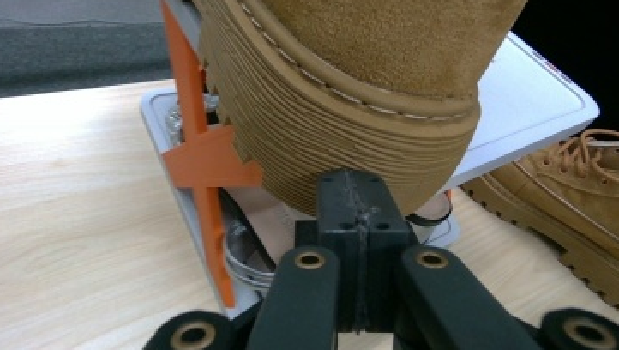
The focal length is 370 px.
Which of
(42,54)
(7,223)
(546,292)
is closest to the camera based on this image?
(7,223)

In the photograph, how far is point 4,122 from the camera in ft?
1.030

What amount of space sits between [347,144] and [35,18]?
5.386ft

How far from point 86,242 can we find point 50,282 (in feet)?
0.109

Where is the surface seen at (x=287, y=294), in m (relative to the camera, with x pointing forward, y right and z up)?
(0.062, -0.004, -0.020)

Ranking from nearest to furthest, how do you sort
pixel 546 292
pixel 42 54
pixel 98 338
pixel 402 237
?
1. pixel 402 237
2. pixel 98 338
3. pixel 546 292
4. pixel 42 54

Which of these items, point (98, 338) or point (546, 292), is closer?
point (98, 338)

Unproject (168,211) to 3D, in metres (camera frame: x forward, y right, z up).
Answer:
(0.306, -0.115, -0.030)

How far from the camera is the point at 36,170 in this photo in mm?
296

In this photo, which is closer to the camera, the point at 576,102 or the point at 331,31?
the point at 331,31

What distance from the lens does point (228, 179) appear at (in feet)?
0.645

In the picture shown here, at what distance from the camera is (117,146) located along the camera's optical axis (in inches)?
13.02

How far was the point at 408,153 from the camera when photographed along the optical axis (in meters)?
0.130

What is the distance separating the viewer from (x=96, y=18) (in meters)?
1.411

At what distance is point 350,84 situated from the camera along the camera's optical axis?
4.73 inches

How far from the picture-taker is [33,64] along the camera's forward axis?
1190 mm

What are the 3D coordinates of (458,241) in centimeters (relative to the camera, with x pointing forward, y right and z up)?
(37.6, 15.2, -6.7)

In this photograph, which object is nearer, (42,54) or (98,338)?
(98,338)

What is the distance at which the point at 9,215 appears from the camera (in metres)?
0.269

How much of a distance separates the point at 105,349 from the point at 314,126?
21.2 cm

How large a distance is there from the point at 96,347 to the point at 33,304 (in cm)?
5.0

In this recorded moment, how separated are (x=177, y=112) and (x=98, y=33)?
4.347 ft

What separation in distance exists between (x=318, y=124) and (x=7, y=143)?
0.998ft
